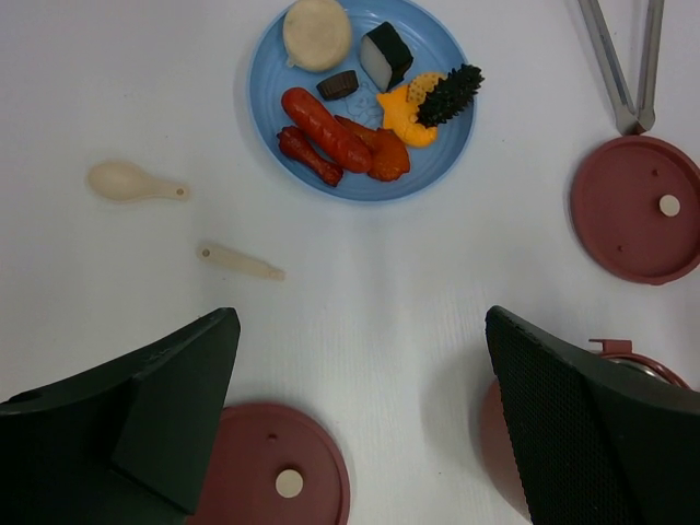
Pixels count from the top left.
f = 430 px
- What forward advance puts the fingertips level with the blue plate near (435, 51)? Tell me briefly.
- About 324 mm, forward only.
- What forward advance puts the fingertips level with the beige spoon near (120, 181)? Tell me briefly.
- About 188 mm, forward only.
- What forward advance puts the fingertips level with the food near (385, 55)? Tell me briefly.
- About 276 mm, forward only.
- what's the side-to-side gap from the fingers to the food near (385, 55)
Answer in a sentence.
- I'd say 21 mm right.
- Relative to my gripper, is the blue plate on the left or the right? Answer in a sentence.
- The answer is right.
- Should the jaws be shifted right to match up with the beige spoon near (120, 181)? True or false?
- False.
